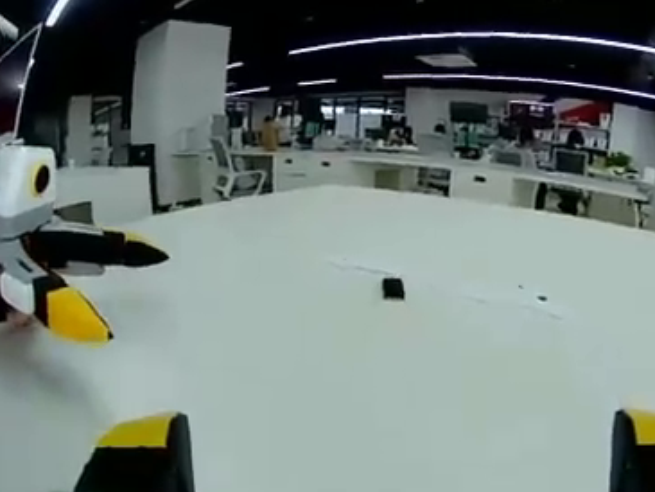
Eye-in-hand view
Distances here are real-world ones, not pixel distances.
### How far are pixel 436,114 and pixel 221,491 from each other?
It comes to 206 in.

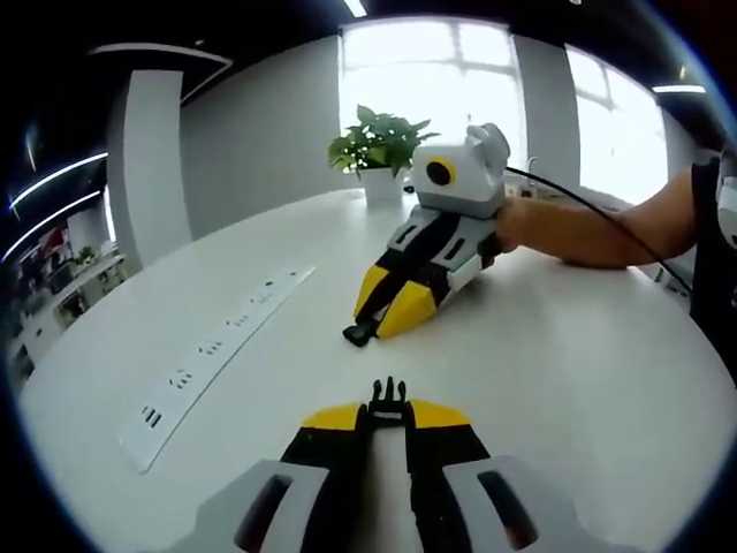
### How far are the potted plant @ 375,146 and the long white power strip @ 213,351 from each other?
It comes to 28 in.

